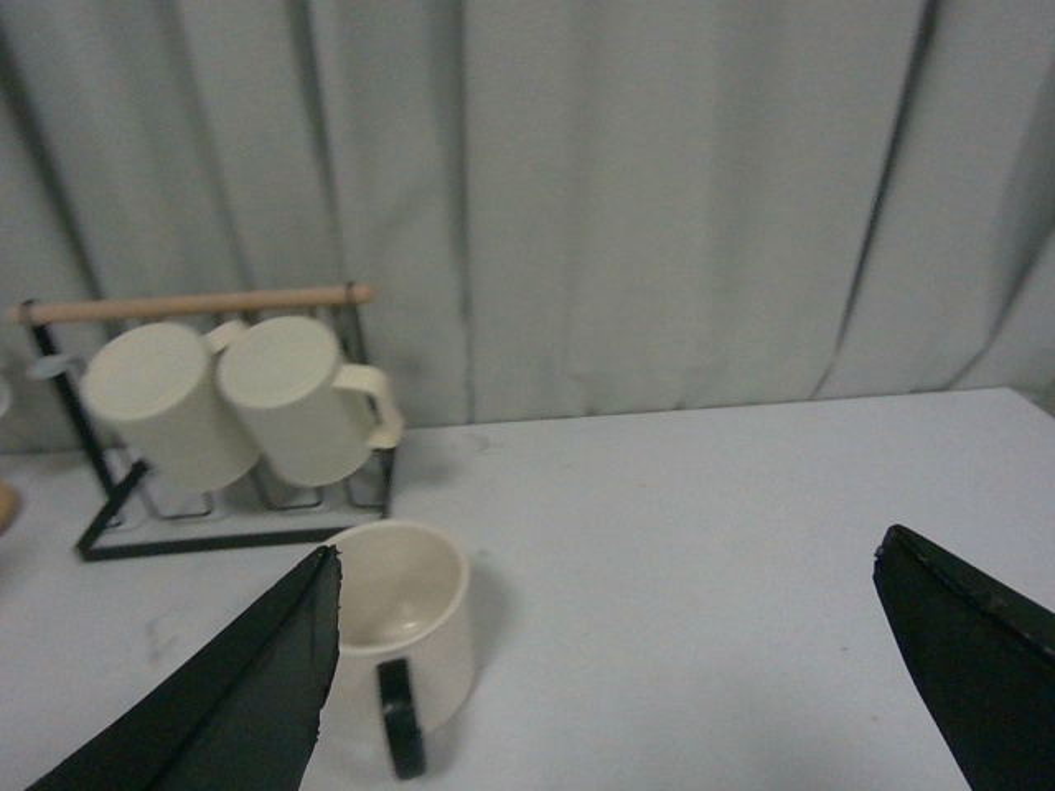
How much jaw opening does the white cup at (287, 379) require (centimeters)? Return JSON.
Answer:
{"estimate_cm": 8.1}
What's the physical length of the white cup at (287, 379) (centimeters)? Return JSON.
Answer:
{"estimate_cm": 11.7}
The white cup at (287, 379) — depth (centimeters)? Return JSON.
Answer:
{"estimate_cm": 40.0}
